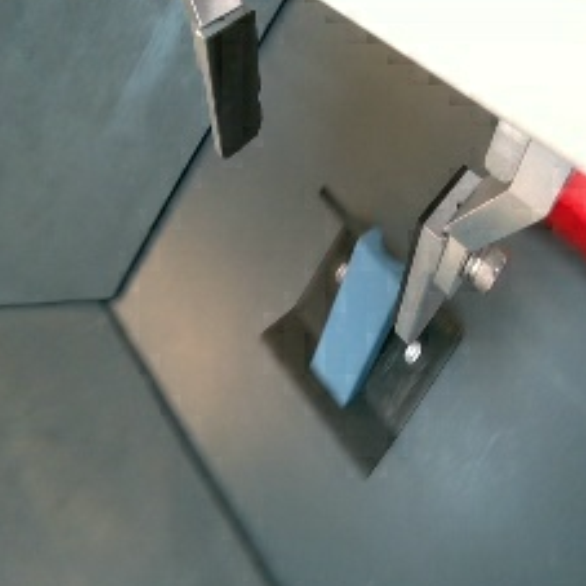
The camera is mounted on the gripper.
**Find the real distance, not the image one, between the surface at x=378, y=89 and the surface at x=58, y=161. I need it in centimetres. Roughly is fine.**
Around 31 cm.

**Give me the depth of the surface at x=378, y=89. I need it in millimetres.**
The camera is 357 mm from the surface at x=378, y=89.

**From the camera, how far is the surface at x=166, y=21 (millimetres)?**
The depth is 384 mm.

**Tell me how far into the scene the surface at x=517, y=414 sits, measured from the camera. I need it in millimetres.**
I'd estimate 292 mm.

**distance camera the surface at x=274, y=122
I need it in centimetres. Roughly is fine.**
Roughly 39 cm from the viewpoint.

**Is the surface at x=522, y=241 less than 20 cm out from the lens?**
no

